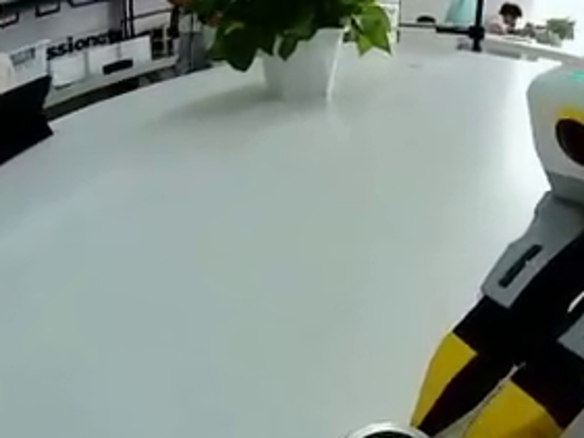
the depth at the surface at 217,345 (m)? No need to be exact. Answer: 0.24 meters or so.
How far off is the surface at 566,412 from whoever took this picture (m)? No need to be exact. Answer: Maybe 0.12 meters.
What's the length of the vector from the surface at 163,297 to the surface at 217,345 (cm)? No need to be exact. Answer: About 7 centimeters.
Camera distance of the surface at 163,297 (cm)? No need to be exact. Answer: I'd estimate 28 centimeters.
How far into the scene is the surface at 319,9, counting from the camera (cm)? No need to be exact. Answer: 66 centimeters or so.
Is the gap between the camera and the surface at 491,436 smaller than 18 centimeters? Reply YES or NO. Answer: YES.
